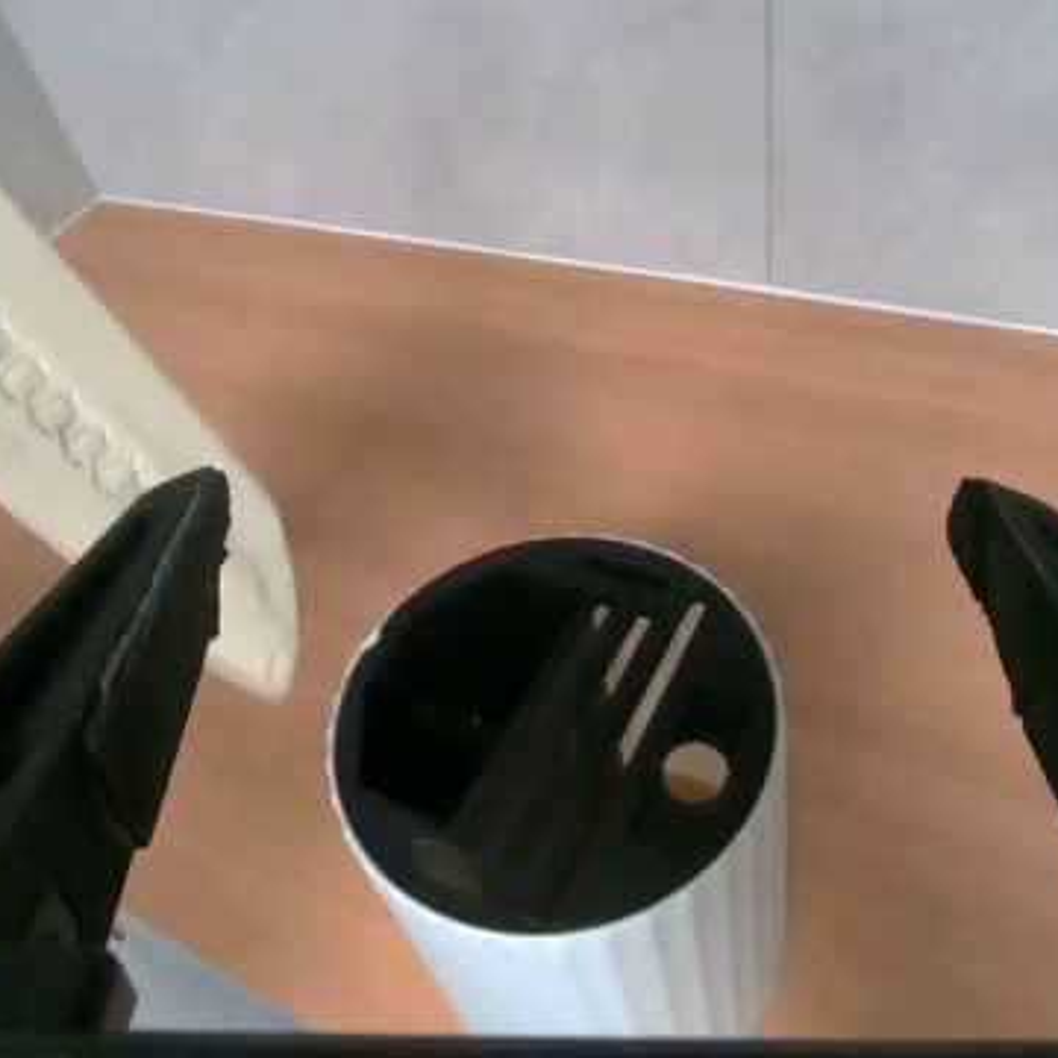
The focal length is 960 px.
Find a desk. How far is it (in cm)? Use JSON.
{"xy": [912, 383], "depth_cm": 67.3}
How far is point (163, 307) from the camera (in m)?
0.95
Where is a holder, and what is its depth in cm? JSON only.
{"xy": [574, 912], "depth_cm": 27.5}
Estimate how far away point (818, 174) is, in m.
0.65
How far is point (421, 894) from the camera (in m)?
0.29
